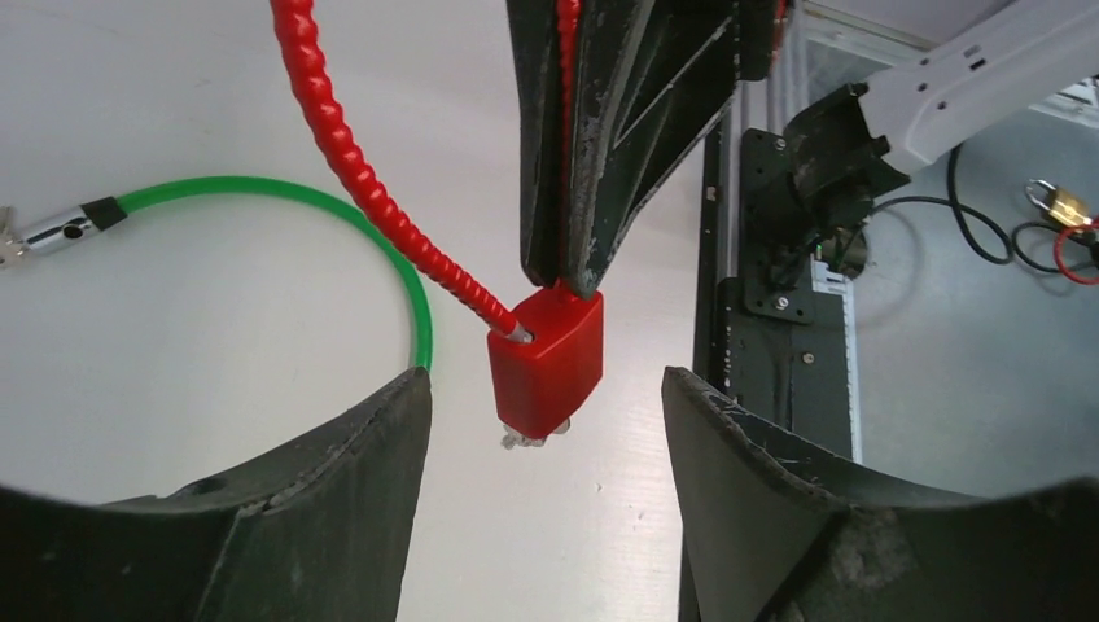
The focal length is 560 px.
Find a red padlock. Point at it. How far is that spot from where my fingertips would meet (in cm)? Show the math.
Where the fingertips would meet: pixel (546, 379), depth ~ 14.9 cm
Red padlock: pixel (547, 369), depth ~ 13.7 cm
Ahead = object depth - fingertip depth = 13.7 - 14.9 = -1.2 cm
Right of the fingertips ~ 0.0 cm
Down from the fingertips ~ -0.4 cm
Total distance = sqrt(ahead**2 + right**2 + down**2) = sqrt((-1.2)**2 + 0.0**2 + (-0.4)**2) = 1.3 cm
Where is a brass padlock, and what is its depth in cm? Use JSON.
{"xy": [1065, 207], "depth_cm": 60.8}
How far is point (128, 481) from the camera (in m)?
0.354
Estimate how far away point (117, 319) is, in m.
0.382
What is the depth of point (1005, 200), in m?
0.610
